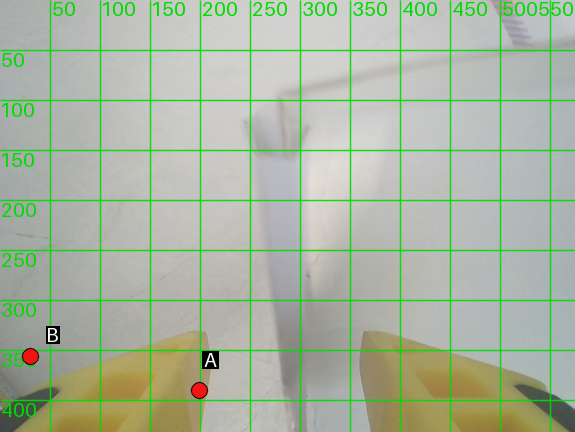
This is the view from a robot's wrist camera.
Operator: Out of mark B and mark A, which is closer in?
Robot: mark A
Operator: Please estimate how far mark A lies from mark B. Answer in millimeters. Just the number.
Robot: 186
